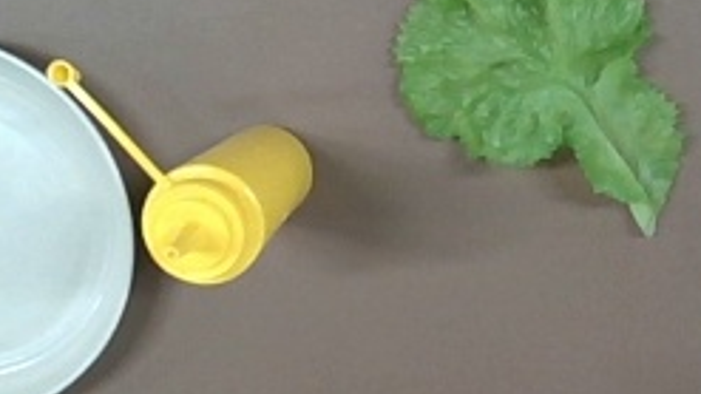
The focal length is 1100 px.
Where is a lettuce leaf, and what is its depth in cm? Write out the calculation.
Pixel: (523, 29)
Edges: (414, 2), (680, 122)
Size in pixels = sqrt((680 - 414)**2 + (122 - 2)**2) = 292 px
True size ~ 14.3 cm
Depth = focal length * true size / size in pixels = 1100 * 14.3 / 292 = 53.9 cm
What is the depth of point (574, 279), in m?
0.56
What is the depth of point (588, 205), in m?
0.56
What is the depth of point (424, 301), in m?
0.57
